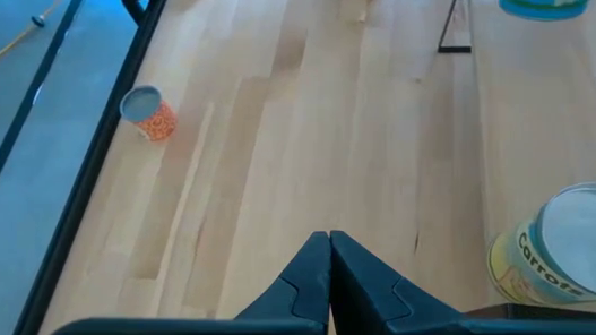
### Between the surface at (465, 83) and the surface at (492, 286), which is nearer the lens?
the surface at (492, 286)

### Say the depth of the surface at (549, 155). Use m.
0.33 m

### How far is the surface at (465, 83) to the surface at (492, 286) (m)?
0.35 m

